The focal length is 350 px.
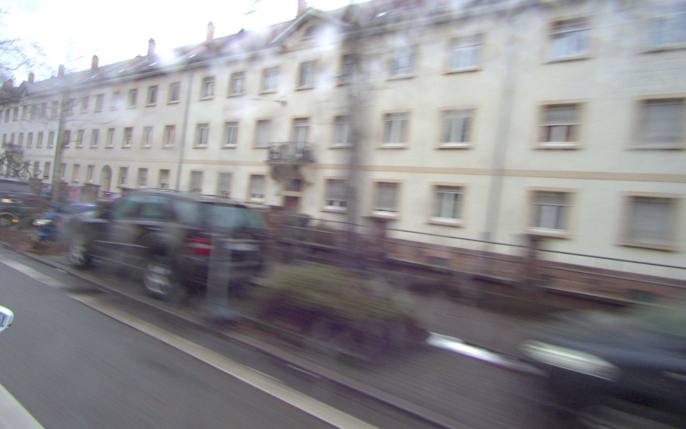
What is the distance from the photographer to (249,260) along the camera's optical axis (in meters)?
6.19

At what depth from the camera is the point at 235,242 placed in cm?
599

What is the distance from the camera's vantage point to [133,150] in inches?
1057

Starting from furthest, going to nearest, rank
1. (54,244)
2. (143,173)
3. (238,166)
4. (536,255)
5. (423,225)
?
1. (143,173)
2. (238,166)
3. (423,225)
4. (54,244)
5. (536,255)

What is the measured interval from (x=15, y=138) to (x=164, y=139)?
28963 mm

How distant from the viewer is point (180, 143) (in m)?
23.8

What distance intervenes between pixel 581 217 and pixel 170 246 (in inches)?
492

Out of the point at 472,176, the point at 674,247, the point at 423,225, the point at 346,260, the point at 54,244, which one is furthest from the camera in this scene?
the point at 423,225

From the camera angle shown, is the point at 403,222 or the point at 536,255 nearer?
the point at 536,255

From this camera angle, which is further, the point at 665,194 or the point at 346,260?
the point at 665,194

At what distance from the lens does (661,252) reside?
10792 mm

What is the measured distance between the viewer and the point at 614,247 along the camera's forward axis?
1142 cm

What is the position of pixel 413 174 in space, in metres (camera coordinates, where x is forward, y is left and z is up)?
(15.07, -2.96, 2.02)

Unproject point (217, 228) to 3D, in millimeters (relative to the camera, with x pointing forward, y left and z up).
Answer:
(5853, 2115, -78)

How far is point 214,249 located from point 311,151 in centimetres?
1259

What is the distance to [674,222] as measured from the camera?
10.8 metres

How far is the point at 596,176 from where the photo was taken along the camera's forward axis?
1174 cm

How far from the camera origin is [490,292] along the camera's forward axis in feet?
25.0

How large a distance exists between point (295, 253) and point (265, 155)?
1072 cm

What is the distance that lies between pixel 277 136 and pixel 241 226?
14.0 metres

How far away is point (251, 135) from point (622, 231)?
1762cm

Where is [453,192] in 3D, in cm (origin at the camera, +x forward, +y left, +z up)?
(1435, -442, 123)

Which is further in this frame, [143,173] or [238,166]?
[143,173]
